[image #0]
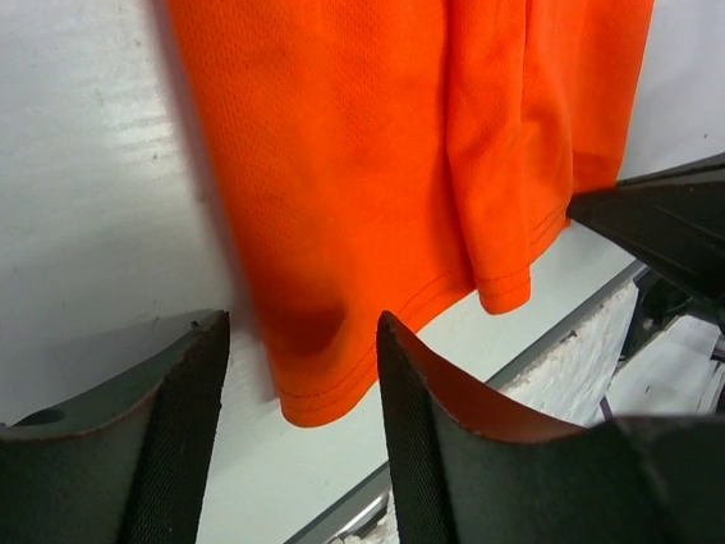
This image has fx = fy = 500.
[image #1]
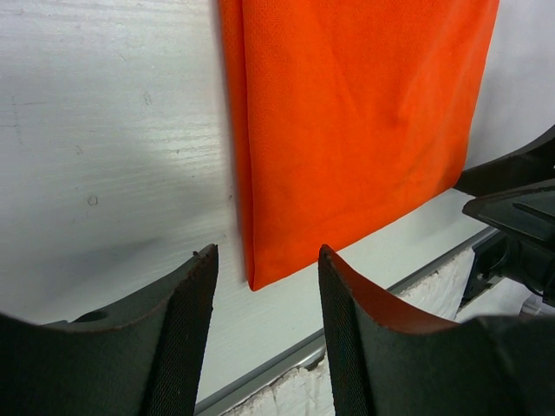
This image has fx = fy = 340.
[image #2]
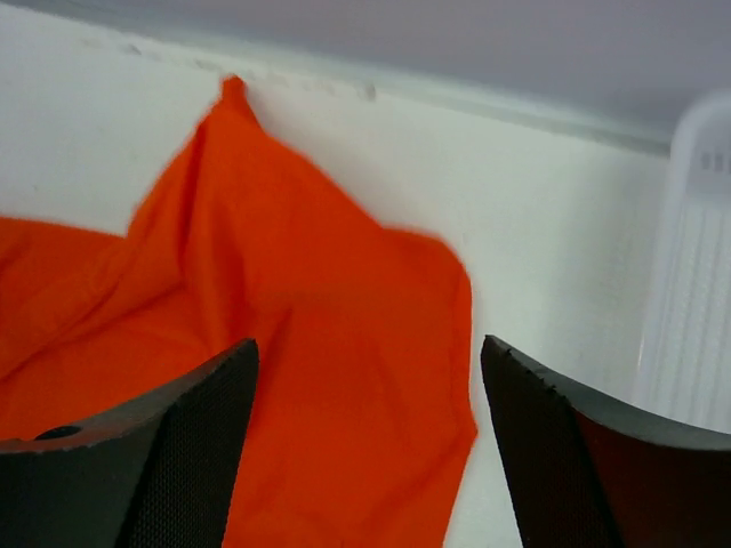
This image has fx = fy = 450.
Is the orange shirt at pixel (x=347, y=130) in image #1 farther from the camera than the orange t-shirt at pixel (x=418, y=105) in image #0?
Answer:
Yep
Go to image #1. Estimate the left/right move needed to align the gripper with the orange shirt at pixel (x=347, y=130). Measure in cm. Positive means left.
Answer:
-4.7
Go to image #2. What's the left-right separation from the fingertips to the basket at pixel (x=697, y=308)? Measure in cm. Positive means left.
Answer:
-28.0
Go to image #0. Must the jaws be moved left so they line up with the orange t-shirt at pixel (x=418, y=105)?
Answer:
Nope
